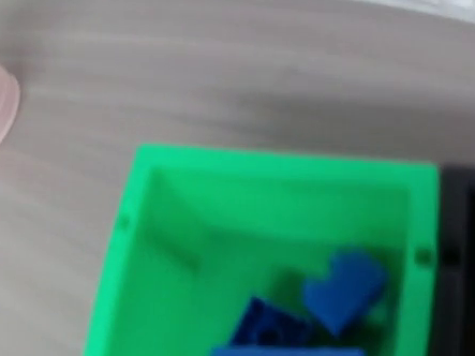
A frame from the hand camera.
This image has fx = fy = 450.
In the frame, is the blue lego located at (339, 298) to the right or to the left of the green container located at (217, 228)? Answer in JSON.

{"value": "right"}

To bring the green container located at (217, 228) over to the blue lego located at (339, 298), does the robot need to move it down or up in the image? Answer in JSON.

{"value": "down"}

